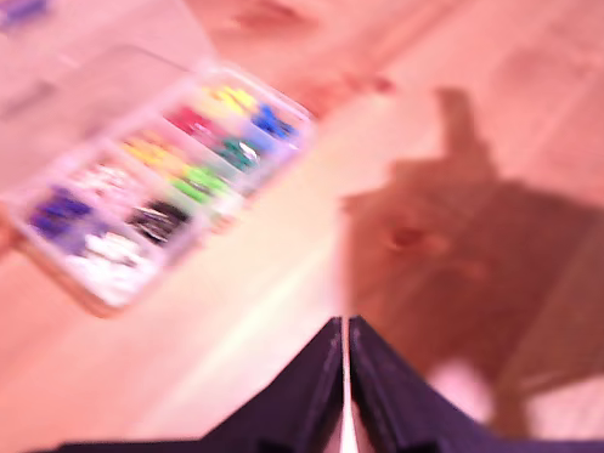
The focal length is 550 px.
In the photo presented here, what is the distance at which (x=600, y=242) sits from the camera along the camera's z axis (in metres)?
0.257

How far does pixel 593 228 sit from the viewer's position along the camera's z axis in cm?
26.1

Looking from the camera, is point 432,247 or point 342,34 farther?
point 342,34

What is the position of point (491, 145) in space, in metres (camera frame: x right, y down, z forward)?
(0.101, -0.043, 0.287)

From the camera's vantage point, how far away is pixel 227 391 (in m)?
0.208

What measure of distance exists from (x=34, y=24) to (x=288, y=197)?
139 mm

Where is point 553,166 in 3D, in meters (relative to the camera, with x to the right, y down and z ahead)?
(0.131, -0.031, 0.282)

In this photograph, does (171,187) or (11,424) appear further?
(171,187)

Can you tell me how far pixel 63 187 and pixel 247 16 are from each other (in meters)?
0.159

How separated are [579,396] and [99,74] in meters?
0.274

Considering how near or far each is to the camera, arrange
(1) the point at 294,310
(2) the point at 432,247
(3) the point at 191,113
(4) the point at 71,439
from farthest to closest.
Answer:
(3) the point at 191,113, (2) the point at 432,247, (1) the point at 294,310, (4) the point at 71,439

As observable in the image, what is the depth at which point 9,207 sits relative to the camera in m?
0.236

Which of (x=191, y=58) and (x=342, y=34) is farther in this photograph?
(x=342, y=34)

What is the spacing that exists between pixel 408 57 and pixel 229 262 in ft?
0.564

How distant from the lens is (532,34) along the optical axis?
34.3 cm

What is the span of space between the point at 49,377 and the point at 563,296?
8.29 inches

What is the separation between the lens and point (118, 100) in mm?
286

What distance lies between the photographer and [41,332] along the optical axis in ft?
0.708

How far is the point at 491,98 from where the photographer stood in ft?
1.008

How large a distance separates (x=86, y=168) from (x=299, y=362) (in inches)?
7.02

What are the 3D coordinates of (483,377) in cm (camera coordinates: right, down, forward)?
(7.2, 6.0, 21.7)

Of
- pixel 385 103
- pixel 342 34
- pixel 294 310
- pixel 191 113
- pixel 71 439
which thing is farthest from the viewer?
pixel 342 34

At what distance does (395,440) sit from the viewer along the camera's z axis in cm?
7.9
